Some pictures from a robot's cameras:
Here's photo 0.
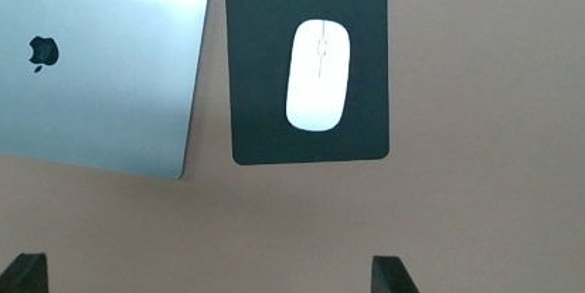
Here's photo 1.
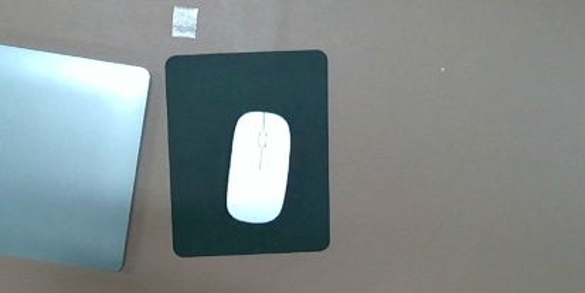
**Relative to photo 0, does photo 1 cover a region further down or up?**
Up.

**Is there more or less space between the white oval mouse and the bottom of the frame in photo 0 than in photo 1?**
More.

